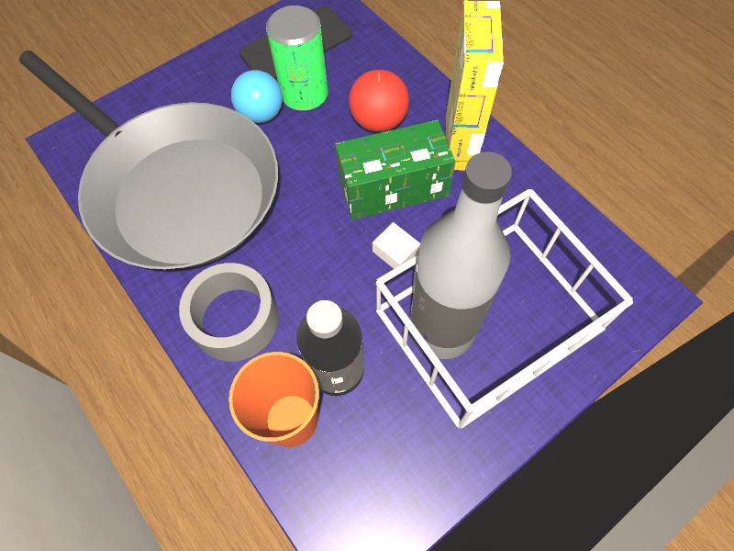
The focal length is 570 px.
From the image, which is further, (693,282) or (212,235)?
(693,282)

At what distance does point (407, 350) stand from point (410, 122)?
32.5 centimetres

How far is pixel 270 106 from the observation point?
0.735 metres

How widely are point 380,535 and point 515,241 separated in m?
0.367

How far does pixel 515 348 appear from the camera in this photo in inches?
25.01

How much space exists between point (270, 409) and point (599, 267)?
374mm

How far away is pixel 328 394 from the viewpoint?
24.18 inches

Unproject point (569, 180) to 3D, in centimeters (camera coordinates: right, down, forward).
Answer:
(54.5, -25.6, 153.4)

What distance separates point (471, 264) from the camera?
44.3cm

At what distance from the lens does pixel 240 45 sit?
84.0 cm

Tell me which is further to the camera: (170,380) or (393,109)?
(170,380)

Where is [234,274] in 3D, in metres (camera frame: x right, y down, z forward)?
(-0.147, -0.002, 0.632)

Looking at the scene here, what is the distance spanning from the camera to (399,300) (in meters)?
0.662

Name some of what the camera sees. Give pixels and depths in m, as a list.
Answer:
- cup (275,399): 0.606 m
- bottle (462,261): 0.443 m
- can (298,56): 0.694 m

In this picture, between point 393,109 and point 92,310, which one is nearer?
point 393,109

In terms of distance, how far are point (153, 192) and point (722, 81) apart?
1.685 meters

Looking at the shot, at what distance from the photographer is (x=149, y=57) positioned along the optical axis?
1755mm

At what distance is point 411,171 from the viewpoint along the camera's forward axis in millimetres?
650
